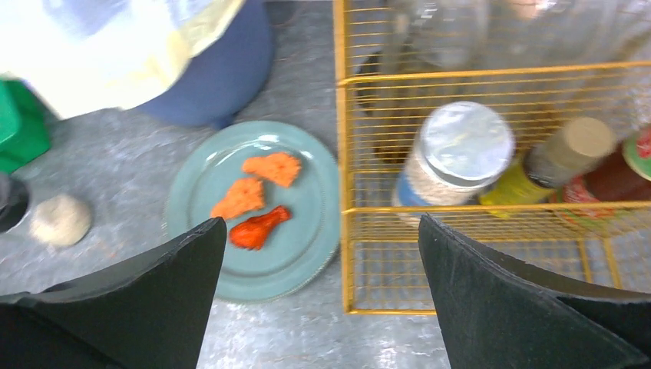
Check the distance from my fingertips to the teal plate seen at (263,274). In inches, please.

The distance separating the teal plate seen at (263,274) from the fingertips is 10 inches.

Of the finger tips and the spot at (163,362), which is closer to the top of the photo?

The finger tips are nearer the top of the photo than the spot at (163,362).

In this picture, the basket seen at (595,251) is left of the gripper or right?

The side of the gripper that the basket seen at (595,251) is on is the right.

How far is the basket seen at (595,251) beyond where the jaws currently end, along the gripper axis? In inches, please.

The forward distance from the fingertips along the gripper's pointing direction to the basket seen at (595,251) is 3 inches.

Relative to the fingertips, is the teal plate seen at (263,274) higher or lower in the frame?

The teal plate seen at (263,274) is lower in the frame.

